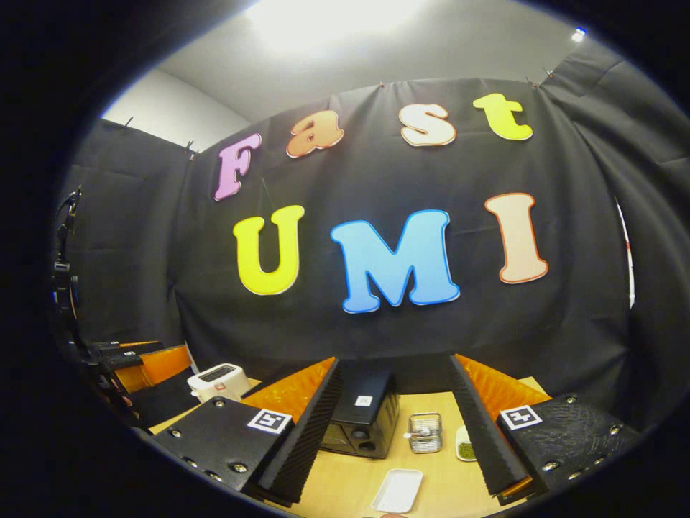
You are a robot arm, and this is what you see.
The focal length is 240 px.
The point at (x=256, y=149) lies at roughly 83 cm from the camera.
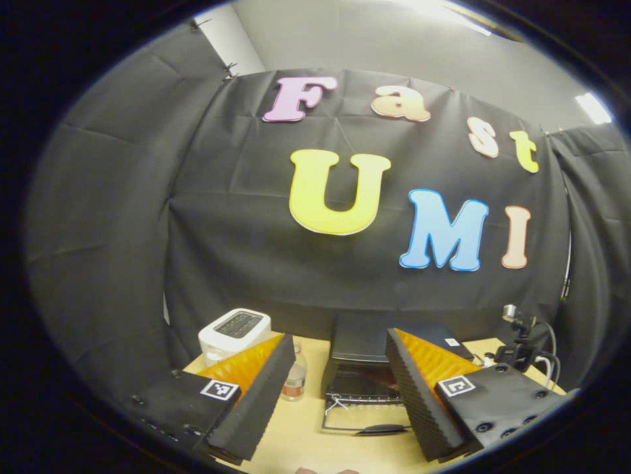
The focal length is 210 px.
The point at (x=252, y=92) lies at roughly 73 cm from the camera.
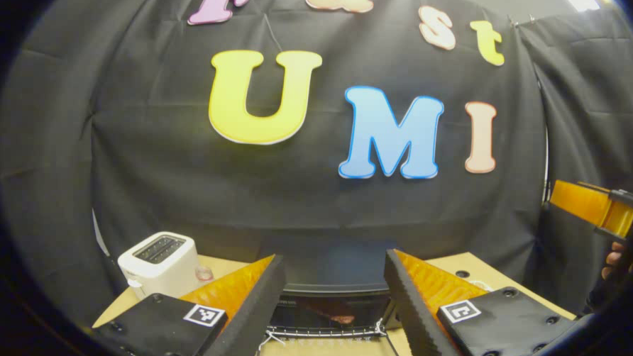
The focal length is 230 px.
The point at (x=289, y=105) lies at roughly 64 cm from the camera.
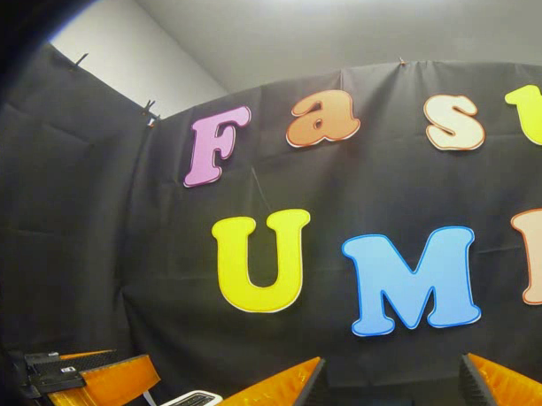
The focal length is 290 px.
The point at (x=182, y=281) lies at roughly 87 cm from the camera.
